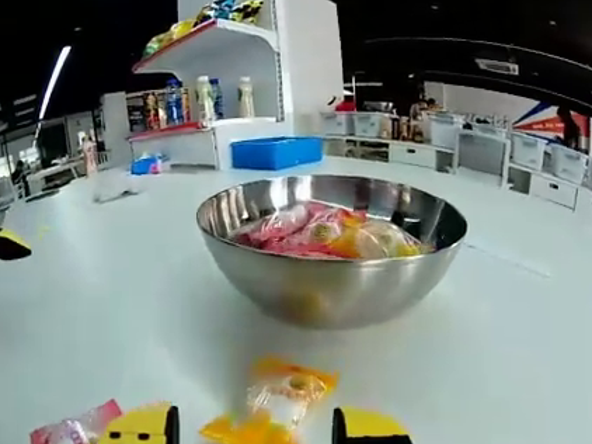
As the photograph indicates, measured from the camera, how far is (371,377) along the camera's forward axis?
0.559 feet

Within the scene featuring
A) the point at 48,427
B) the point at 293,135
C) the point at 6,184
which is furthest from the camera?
the point at 6,184

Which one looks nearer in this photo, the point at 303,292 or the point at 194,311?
the point at 303,292

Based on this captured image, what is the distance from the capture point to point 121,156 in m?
6.174

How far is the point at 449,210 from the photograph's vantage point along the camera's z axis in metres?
0.218

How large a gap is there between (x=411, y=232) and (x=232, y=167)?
813 mm

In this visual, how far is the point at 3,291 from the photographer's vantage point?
0.830 ft

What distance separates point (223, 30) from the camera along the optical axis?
2.794 feet

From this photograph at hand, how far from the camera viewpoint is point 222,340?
0.668ft

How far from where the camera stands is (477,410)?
133 mm

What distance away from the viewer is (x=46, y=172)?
4.345 meters

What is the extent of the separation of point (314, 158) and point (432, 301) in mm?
834

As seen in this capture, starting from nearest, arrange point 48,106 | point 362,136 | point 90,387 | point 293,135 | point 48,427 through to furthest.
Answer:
point 48,427 < point 90,387 < point 293,135 < point 362,136 < point 48,106

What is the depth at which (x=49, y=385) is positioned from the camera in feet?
0.446

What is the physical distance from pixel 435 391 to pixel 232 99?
4.193 feet

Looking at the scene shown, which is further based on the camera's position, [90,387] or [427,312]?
[427,312]

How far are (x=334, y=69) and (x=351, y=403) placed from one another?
3589 millimetres

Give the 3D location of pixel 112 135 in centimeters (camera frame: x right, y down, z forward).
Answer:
(-422.3, -224.0, 588.6)

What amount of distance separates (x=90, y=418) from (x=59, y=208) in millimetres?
833

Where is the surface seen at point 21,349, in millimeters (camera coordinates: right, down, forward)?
(-249, 107, 163)

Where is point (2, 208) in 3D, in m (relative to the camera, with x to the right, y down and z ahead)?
(-5.144, -0.522, 3.320)

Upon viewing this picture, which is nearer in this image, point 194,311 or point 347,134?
point 194,311

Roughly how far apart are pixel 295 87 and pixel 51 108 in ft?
17.787
